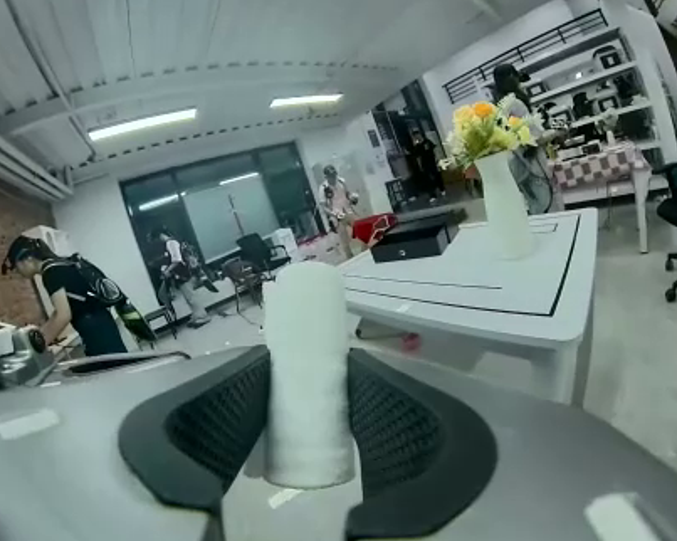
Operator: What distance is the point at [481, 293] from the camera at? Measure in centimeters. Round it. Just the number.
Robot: 47
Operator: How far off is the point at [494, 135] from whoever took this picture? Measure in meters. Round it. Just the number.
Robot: 0.43
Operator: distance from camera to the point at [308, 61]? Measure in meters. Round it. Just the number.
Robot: 2.59
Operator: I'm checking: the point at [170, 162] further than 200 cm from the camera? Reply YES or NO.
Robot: YES.
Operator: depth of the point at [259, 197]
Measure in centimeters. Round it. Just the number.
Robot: 464
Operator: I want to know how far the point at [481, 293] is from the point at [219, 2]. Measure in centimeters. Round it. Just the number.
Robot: 255
